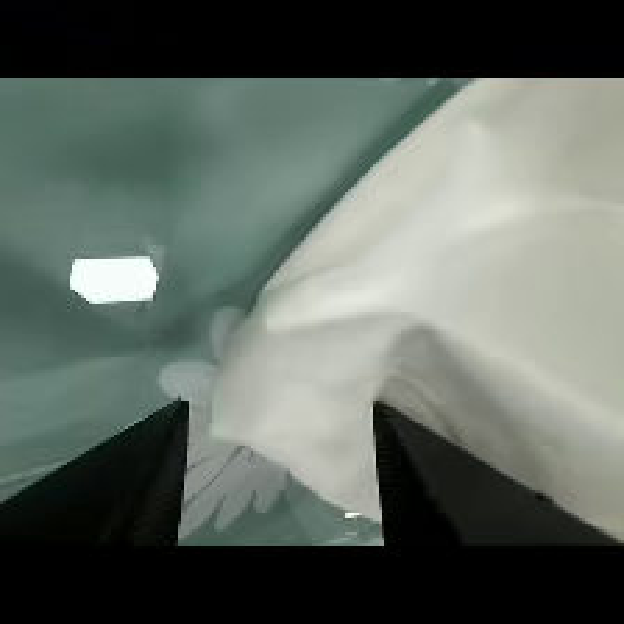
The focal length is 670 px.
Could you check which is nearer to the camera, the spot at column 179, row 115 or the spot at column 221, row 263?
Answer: The spot at column 179, row 115, I think.
